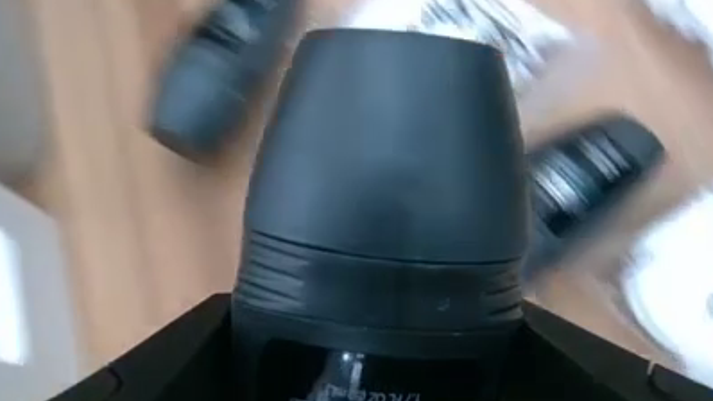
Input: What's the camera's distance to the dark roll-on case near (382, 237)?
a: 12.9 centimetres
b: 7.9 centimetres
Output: b
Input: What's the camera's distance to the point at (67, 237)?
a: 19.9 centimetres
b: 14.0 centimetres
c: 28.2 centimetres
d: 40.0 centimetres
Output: c
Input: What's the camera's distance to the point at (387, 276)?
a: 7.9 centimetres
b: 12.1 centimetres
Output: a
